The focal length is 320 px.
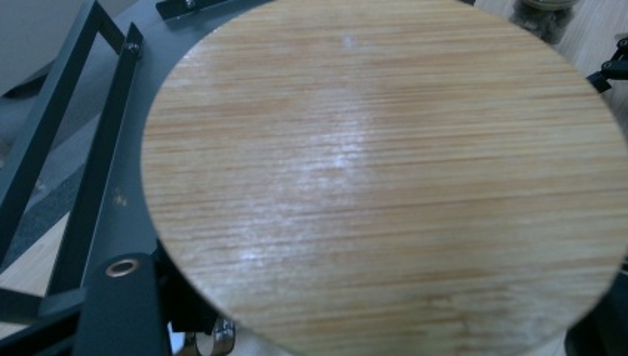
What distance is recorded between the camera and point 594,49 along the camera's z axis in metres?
0.368

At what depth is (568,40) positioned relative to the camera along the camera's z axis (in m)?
0.384

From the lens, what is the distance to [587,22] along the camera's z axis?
0.395 meters

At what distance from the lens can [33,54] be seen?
121.8 centimetres

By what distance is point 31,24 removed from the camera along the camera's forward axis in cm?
118.3

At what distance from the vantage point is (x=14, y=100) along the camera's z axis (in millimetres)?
1569

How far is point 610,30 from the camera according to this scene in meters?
0.380

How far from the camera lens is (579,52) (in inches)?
14.56
